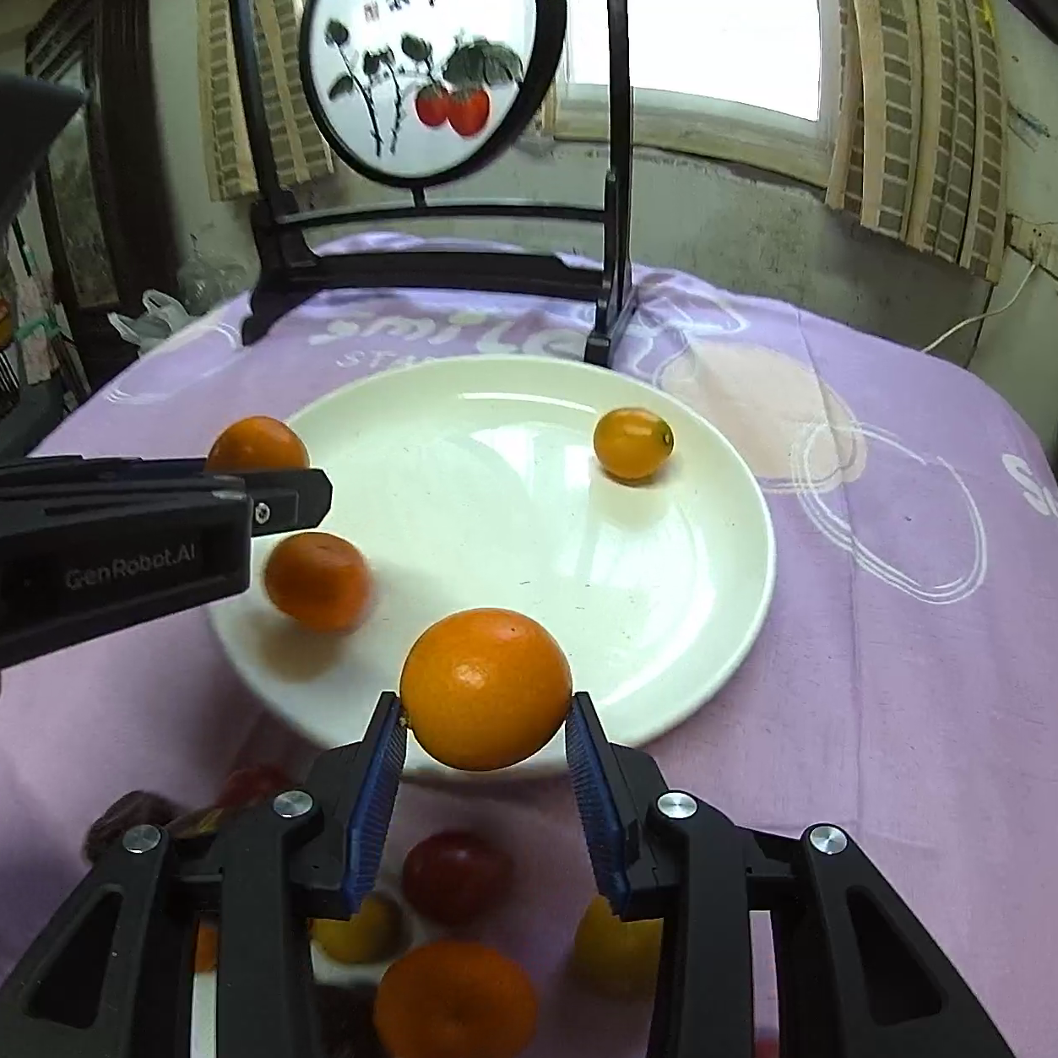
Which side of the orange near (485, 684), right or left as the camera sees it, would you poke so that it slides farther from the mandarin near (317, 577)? Left.
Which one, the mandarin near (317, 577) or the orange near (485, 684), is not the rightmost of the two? The mandarin.
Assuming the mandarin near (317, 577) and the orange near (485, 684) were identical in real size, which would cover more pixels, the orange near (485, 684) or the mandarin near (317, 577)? The orange.
